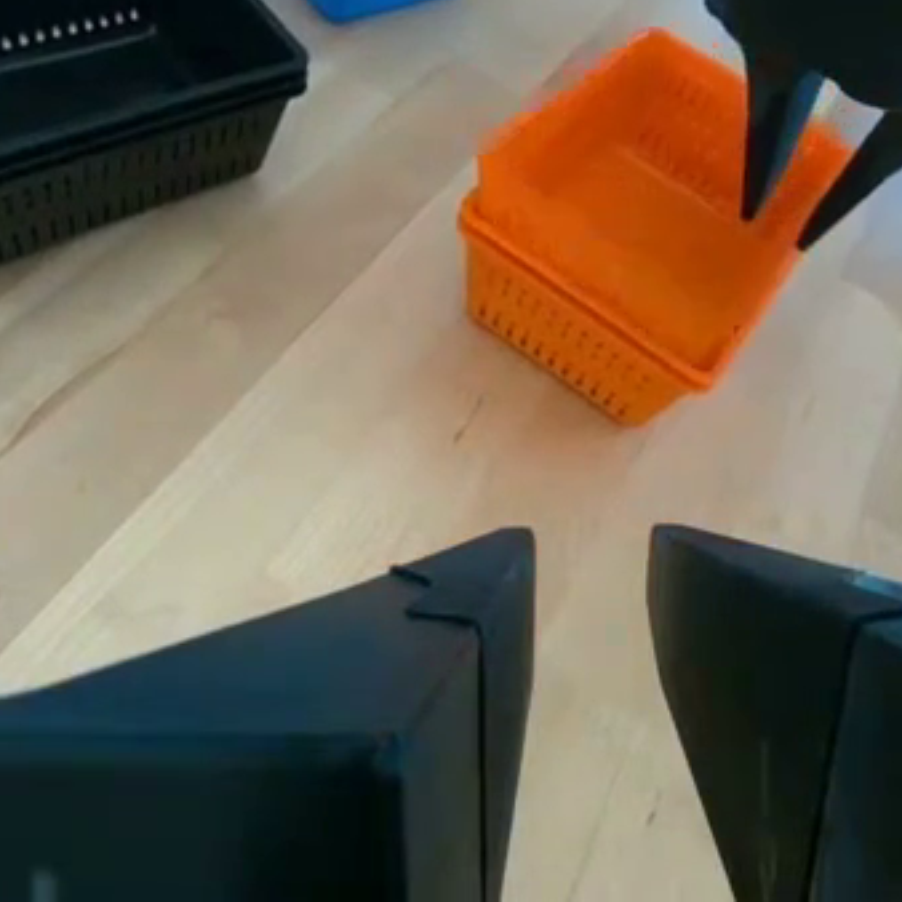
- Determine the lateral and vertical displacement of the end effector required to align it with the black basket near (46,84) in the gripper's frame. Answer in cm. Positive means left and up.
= (20.1, 6.9)
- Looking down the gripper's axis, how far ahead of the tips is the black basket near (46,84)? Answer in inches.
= 11.2
